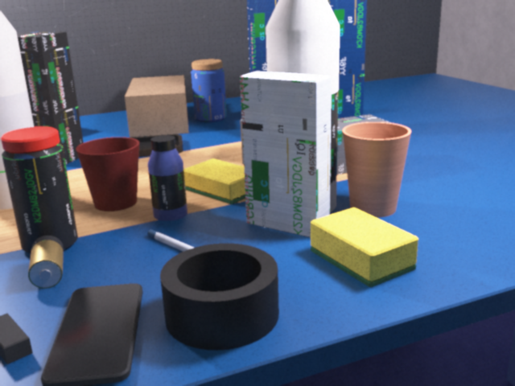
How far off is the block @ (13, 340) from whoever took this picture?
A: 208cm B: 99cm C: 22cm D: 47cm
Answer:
D
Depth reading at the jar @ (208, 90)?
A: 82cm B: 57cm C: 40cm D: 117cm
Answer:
D
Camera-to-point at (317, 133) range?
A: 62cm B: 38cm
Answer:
A
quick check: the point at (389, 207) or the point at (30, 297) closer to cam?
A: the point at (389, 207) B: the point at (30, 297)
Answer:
B
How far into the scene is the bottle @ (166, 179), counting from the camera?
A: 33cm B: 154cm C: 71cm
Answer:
C
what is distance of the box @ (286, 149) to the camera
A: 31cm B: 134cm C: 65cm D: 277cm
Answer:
C
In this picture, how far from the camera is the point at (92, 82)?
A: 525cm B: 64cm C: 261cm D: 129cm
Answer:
D
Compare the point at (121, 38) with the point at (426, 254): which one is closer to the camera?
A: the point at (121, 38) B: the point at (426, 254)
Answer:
B
